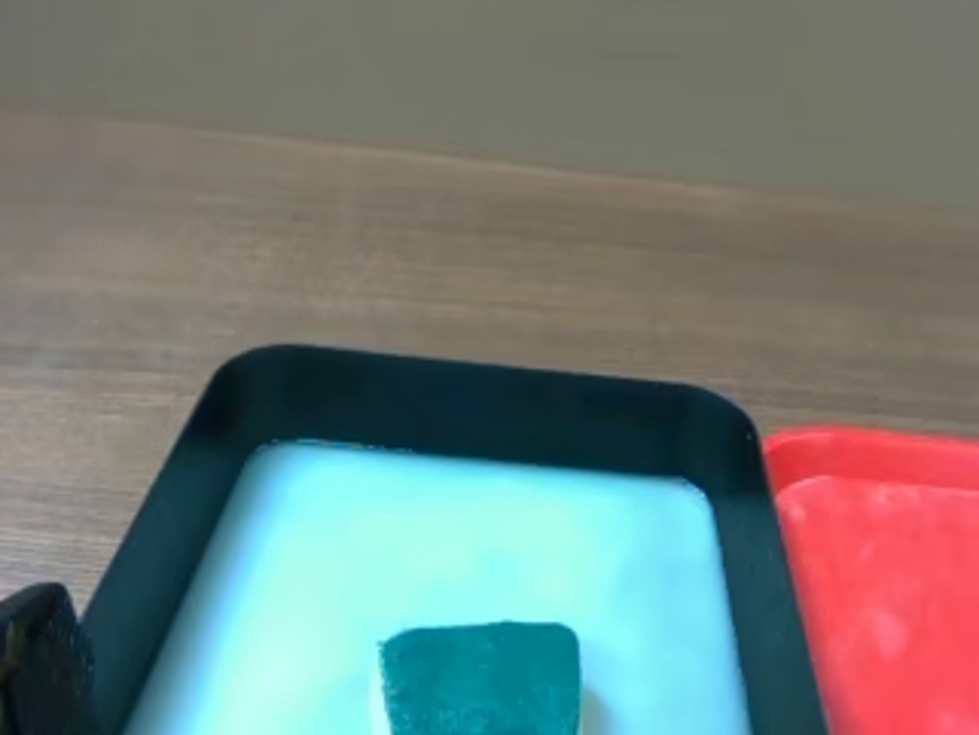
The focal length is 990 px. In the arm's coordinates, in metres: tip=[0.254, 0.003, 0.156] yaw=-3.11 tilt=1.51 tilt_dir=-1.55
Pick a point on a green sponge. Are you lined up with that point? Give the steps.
Green sponge: at (474, 706)
Spot straight below the gripper: below the picture
Error right in the picture ~ -0.009 m
Error up in the picture ~ 0.097 m
Picture right, in the arm's axes = (cos(yaw), sin(yaw)) = (cos(-3.11), sin(-3.11)) = (-1.000, -0.032)
Picture up, in the arm's axes = (-sin(yaw), cos(yaw)) = (0.032, -1.000)
Move = error right * picture right + error up * picture up = -0.009 * (-1.000, -0.032) + 0.097 * (0.032, -1.000) = (0.012, -0.097) m
Goal = tip + move = (0.254, 0.003) + (0.012, -0.097) = (0.266, -0.094) m
Distance to move = sqrt(0.012**2 + (-0.097)**2) = 0.098 m
Lined up (within 0.02 m)? 0.098 >= 0.02, so no
